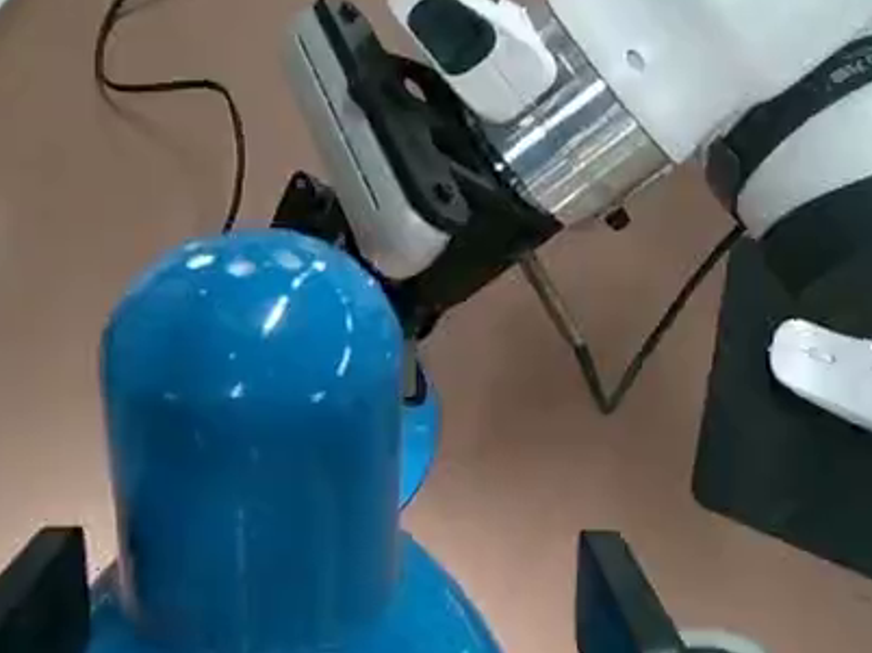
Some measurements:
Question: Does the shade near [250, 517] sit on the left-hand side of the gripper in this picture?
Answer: Yes

